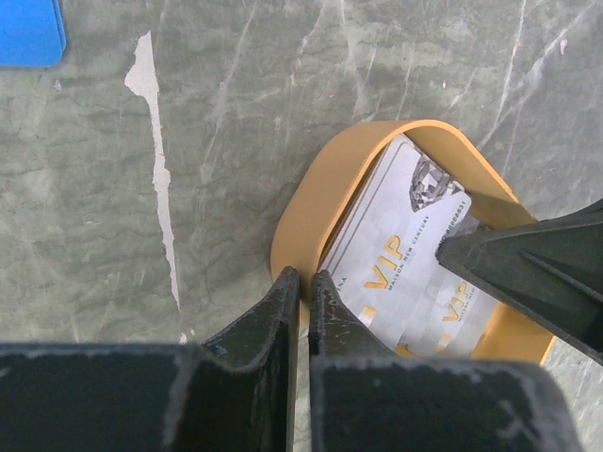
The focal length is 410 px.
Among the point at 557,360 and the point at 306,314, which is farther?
the point at 557,360

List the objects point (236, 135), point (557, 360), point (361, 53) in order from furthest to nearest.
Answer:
point (557, 360), point (361, 53), point (236, 135)

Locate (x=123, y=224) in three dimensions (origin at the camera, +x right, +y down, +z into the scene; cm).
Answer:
(-6.3, 0.0, 15.0)

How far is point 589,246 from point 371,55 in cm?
13.0

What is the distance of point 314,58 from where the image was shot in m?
0.172

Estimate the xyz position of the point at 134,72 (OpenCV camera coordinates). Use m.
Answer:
(-0.057, -0.052, 0.141)

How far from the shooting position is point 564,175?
28.9 centimetres

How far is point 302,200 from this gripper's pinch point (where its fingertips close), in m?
0.032

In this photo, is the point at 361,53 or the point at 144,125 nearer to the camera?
the point at 144,125

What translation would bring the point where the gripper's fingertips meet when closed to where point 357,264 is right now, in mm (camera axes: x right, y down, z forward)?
(21, -2, 20)

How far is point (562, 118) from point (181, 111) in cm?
25.8

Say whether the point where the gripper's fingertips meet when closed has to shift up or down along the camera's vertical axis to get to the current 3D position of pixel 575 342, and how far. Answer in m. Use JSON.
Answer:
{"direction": "down", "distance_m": 0.032}

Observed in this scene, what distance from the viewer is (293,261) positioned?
0.498 ft

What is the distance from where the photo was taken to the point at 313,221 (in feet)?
0.489

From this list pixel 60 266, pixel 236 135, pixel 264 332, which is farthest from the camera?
pixel 236 135

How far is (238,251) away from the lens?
0.173 meters

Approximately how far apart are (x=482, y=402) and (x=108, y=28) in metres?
0.152

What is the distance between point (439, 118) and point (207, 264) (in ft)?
0.466

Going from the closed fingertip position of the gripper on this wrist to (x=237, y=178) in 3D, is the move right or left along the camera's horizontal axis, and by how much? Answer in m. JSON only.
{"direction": "left", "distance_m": 0.029}

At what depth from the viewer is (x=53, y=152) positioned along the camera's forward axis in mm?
135

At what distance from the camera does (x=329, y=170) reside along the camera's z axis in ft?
0.519

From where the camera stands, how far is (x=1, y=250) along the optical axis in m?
0.134

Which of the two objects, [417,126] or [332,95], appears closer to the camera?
[417,126]

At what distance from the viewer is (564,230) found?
174 mm

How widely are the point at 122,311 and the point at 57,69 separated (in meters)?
0.085

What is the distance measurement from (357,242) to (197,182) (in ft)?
0.222

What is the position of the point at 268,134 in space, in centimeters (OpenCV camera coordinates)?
(-1.3, -3.8, 16.9)
